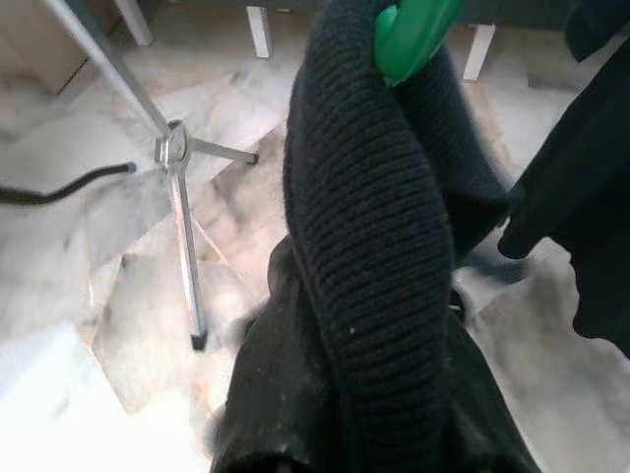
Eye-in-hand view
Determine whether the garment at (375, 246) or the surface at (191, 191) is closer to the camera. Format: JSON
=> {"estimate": "garment at (375, 246)"}
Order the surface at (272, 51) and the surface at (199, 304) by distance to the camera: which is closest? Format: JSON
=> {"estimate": "surface at (199, 304)"}
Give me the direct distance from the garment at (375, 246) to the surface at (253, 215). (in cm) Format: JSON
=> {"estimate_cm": 81.2}
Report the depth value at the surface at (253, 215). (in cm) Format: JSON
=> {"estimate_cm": 85.4}
